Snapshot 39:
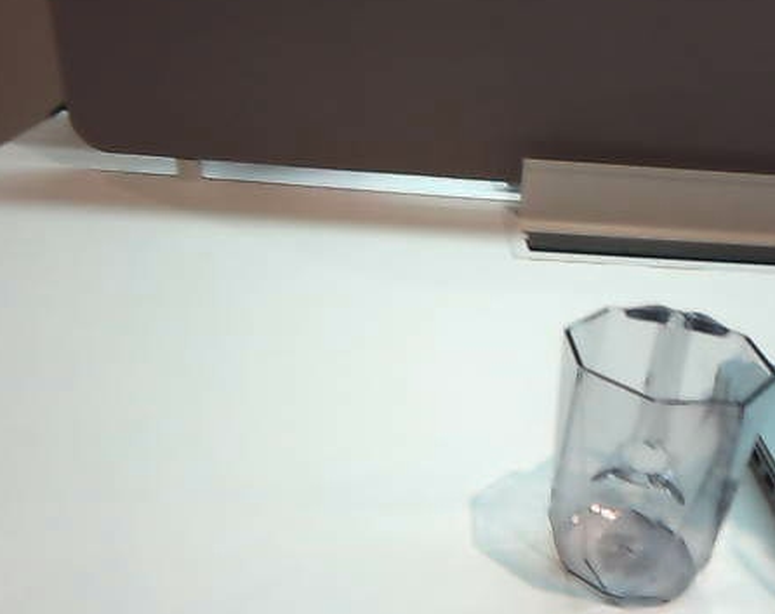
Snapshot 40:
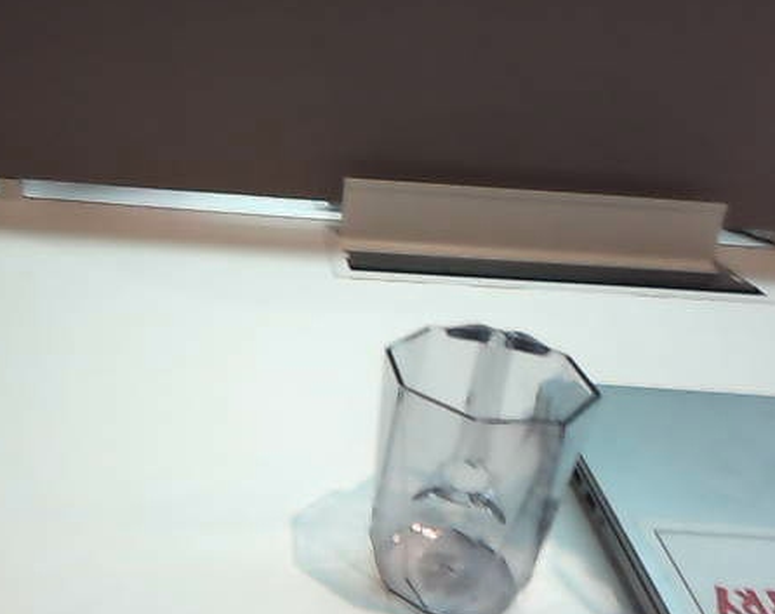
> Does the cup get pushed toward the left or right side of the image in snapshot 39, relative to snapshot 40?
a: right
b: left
a
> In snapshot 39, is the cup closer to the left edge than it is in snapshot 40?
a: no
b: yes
a
